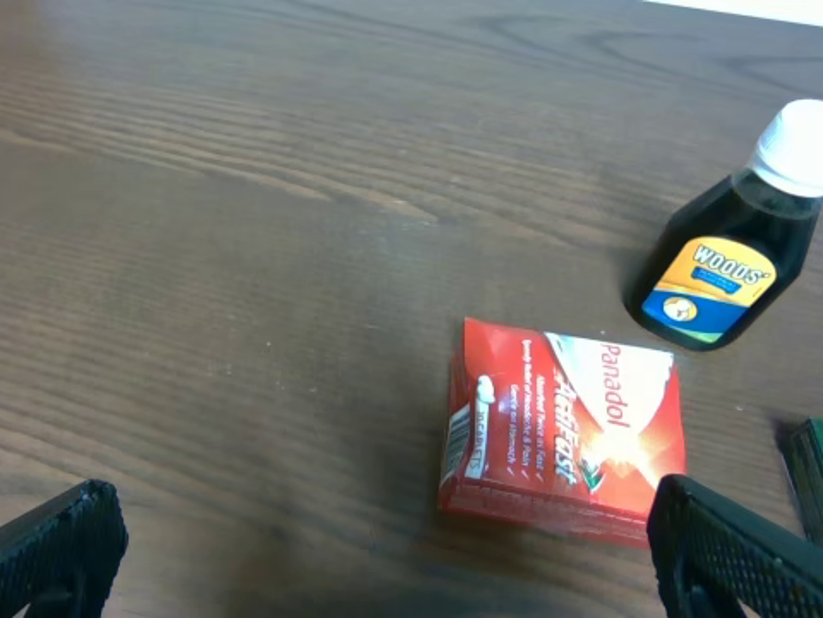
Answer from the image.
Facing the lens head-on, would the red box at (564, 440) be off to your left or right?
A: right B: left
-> B: left
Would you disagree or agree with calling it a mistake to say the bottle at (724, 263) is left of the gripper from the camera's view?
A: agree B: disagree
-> A: agree
